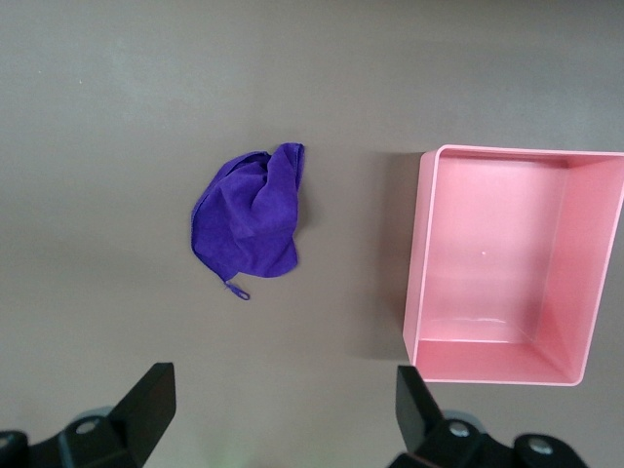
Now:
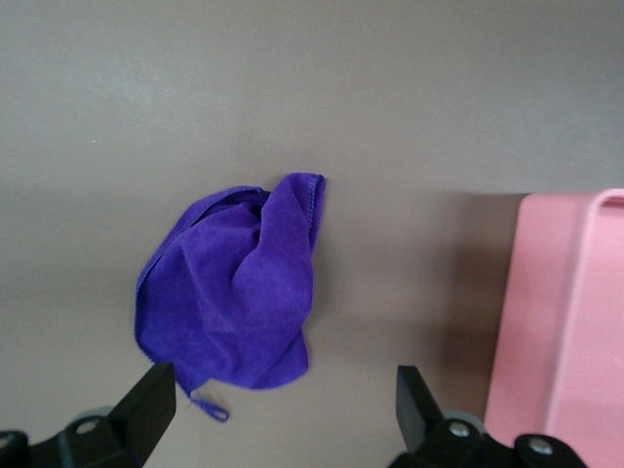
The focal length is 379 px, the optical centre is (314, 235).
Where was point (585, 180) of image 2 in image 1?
[458, 143]
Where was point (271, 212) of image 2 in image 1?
[273, 164]
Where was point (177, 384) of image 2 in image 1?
[218, 276]
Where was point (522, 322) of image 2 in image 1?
[419, 225]
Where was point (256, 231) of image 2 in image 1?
[265, 176]
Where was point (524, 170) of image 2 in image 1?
[421, 137]
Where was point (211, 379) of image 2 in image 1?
[238, 273]
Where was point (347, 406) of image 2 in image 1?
[323, 287]
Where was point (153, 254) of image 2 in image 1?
[201, 196]
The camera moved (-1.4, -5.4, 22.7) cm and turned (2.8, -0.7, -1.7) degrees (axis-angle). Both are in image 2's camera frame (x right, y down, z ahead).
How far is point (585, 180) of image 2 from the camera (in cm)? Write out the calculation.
Match in image 1: (458, 143)
Lens distortion: small
Without the rotation = (458, 143) rotated by (-2.8, 0.7, 1.7) degrees = (464, 166)
Shift in x = 464 - 585 = -121 px
Pixels from centre = 464 - 314 = 150 px
Depth = (focal length * move right - pixels from centre * move ahead) / shift = (379 * (-1.4) - 150 * 22.7) / (-121) = (-530.6 - 3405) / (-121) = -3935.6 / (-121) = 32.5 cm
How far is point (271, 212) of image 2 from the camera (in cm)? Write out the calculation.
Match in image 1: (273, 164)
Lens distortion: small
Without the rotation = (273, 164) rotated by (-2.8, 0.7, 1.7) degrees = (280, 182)
Shift in y = 182 - 212 = -30 px
Pixels from centre = 182 - 235 = -53 px
Depth = (focal length * move down - pixels from centre * move ahead) / shift = (379 * (-5.4) - (-53) * 22.7) / (-30) = (-2046.6 - (-1203.1)) / (-30) = -843.5 / (-30) = 28.1 cm
